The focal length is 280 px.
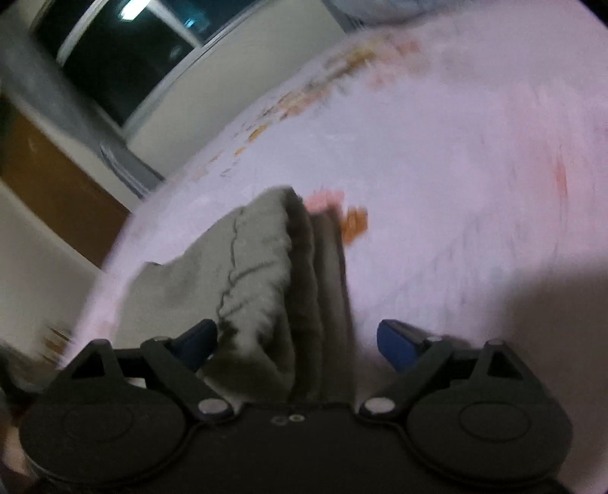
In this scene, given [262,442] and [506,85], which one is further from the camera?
[506,85]

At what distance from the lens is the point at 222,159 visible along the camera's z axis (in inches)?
25.62

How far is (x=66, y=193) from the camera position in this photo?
1.629m

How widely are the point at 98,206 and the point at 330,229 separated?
2237 mm

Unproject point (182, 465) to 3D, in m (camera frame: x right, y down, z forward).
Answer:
(-0.020, 0.036, 0.037)

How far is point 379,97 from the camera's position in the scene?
32.8 centimetres

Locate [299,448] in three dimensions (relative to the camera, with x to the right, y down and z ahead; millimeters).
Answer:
(0, 35, 44)

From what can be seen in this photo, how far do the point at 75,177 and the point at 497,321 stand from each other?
2.398 m

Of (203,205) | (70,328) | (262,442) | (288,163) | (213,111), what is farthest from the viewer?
(70,328)

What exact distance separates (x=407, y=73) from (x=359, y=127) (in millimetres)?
155

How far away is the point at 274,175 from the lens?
36.3 cm

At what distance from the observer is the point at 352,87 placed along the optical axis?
414 millimetres

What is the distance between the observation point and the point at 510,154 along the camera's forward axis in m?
0.146

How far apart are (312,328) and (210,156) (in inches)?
31.41

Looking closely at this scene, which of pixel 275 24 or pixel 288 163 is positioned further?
pixel 275 24

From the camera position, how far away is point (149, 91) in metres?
1.378

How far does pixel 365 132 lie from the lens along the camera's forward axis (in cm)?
28.6

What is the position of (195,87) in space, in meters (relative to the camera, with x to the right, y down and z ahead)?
(-0.613, -1.026, 1.366)

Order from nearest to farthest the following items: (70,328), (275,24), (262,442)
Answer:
1. (262,442)
2. (275,24)
3. (70,328)

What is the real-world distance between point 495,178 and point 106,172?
7.106 ft

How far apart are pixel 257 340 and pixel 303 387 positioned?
0.110 feet

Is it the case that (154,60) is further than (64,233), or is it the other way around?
(64,233)

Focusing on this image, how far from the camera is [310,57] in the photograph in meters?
1.311
